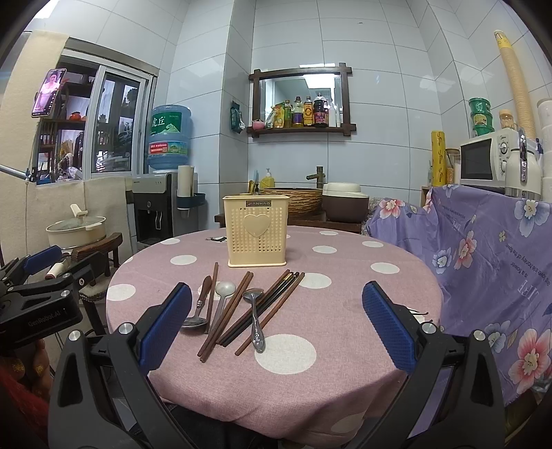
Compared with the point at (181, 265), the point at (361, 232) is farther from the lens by five hundred millimetres.
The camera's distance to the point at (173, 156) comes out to one thousand fifty-seven millimetres.
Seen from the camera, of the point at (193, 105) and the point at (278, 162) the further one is the point at (278, 162).
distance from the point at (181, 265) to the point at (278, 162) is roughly one thousand one hundred seventy-eight millimetres
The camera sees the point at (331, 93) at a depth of one thousand two hundred eighty-five millimetres.
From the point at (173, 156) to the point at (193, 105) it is four hundred ten millimetres.
